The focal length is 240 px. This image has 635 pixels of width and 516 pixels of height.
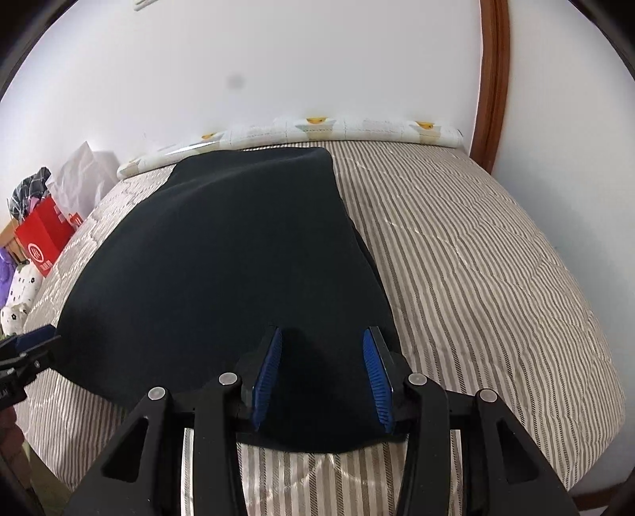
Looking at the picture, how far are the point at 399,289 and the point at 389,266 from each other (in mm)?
25

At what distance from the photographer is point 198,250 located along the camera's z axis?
159 millimetres

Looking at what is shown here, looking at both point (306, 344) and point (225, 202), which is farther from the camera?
point (225, 202)

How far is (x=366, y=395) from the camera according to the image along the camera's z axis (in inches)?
4.18

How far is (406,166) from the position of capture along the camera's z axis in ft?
1.141

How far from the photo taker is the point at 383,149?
1.348ft

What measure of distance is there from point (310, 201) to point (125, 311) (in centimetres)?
16.3

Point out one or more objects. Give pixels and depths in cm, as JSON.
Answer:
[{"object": "white patterned bolster", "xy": [318, 131], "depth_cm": 46.7}]

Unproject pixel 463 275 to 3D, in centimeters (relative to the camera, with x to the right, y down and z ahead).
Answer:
(12.6, 0.6, 18.9)

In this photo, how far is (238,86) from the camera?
42.9cm

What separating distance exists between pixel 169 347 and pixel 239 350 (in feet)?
0.152

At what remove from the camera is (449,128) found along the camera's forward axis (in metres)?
0.474

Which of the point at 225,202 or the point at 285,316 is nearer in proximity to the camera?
the point at 285,316

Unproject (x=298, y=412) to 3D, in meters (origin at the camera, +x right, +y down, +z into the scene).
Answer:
(-0.010, 0.069, 0.103)

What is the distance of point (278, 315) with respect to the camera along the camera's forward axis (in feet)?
0.433

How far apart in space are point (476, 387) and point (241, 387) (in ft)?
0.471

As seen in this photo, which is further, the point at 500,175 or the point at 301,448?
the point at 500,175

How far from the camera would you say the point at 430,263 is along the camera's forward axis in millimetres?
201
